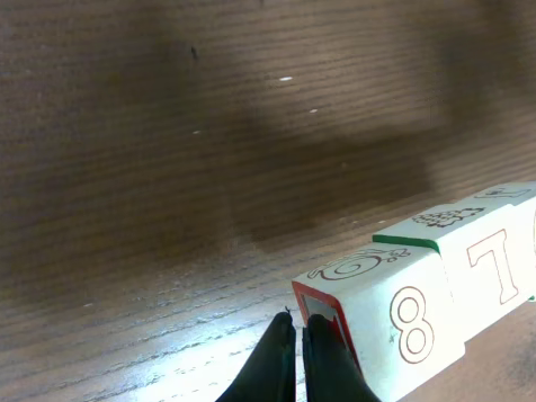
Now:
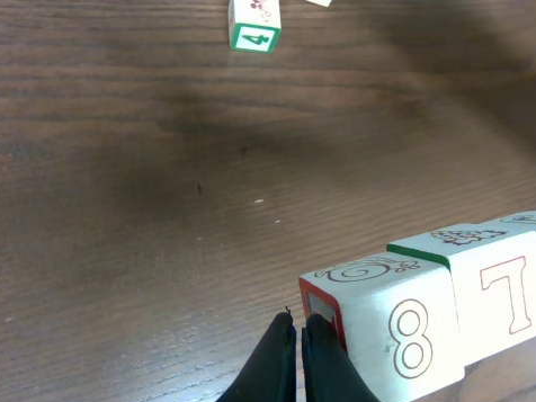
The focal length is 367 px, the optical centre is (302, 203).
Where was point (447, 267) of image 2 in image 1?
on the gripper
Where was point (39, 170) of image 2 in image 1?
out of view
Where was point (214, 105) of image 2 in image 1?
out of view
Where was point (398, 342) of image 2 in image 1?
moved
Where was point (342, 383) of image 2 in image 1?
on the gripper
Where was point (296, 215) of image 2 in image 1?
[340, 104]
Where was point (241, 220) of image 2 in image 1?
[259, 106]
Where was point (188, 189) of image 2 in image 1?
[176, 54]
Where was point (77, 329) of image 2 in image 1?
[10, 265]
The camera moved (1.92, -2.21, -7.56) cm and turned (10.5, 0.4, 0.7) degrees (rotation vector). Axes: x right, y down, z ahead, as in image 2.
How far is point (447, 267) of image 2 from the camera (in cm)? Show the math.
Same point in image 1: it moves with the camera, so can't triangulate
Depth by eye ≈ 9.0 cm
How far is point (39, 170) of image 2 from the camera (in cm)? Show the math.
Same point in image 1: out of view, so can't triangulate
Depth by eye ≈ 20.2 cm
